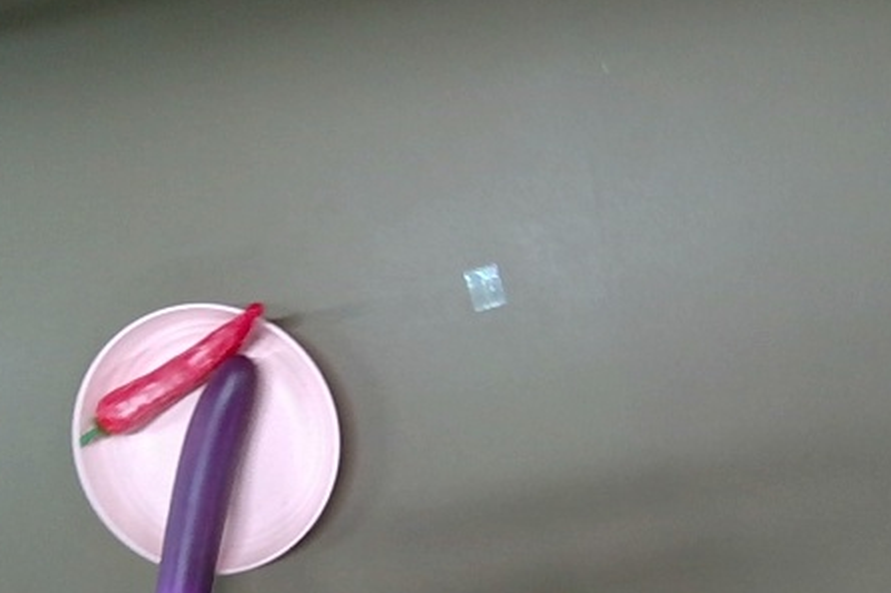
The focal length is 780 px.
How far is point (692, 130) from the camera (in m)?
0.545
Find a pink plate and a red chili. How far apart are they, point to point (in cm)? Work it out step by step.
Pink plate: at (292, 456), depth ~ 57.4 cm
Red chili: at (174, 380), depth ~ 55.7 cm
Difference in the image plane ~ 9.8 cm
Depth difference = 57.4 - 55.7 = 1.7 cm
Straight-line distance = sqrt(difference in the image plane**2 + depth difference**2) = sqrt(9.8**2 + 1.7**2) = 9.9 cm
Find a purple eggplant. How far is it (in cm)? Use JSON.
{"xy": [200, 502], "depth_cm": 53.4}
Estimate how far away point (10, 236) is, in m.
0.579
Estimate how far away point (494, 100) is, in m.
0.551
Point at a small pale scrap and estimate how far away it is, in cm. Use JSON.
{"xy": [486, 288], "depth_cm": 56.2}
